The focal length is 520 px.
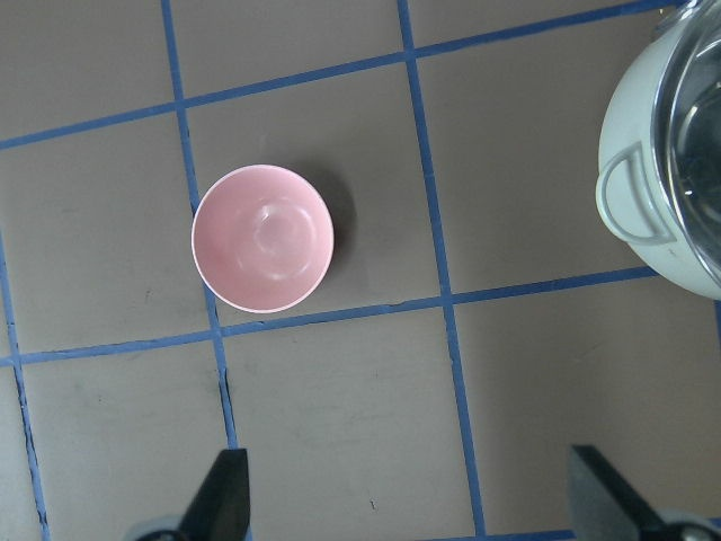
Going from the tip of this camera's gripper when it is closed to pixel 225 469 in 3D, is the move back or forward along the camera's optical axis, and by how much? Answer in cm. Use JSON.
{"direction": "back", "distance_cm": 2.9}

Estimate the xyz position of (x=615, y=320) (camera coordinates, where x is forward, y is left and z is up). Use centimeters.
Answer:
(48.3, -23.2, -4.7)

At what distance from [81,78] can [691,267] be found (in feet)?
1.993

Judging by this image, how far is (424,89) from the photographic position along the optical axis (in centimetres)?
50.3

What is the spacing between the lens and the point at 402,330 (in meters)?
0.515

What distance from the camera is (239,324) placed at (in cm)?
54.2

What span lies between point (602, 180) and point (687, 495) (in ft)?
1.049

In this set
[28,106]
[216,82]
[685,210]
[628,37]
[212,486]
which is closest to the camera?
[212,486]

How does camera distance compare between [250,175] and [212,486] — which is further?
[250,175]

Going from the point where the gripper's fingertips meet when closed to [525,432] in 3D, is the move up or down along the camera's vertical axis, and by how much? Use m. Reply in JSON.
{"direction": "down", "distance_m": 0.098}

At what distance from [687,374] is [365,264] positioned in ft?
1.032

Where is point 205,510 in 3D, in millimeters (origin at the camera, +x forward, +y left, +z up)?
(113, 35, -52)

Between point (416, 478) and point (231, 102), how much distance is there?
0.424 metres

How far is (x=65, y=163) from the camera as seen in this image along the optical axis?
0.567m

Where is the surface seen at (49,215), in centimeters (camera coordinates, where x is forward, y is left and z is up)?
(57.2, 34.8, 5.9)

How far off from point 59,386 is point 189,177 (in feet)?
0.910

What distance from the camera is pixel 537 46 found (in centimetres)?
48.5

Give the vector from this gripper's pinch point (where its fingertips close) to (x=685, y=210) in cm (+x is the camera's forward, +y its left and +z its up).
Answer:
(18.3, -19.9, 9.8)

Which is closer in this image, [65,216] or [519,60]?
[519,60]

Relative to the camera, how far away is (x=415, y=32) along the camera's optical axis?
1.646 ft

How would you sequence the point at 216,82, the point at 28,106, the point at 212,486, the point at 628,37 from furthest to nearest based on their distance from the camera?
the point at 28,106, the point at 216,82, the point at 628,37, the point at 212,486

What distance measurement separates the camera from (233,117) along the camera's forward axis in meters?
0.534

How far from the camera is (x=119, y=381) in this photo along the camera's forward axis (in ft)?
1.858

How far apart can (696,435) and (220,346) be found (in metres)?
0.467

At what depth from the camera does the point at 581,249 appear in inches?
19.12

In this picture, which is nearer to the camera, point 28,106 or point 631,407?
point 631,407

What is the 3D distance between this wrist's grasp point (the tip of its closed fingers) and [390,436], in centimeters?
37.7
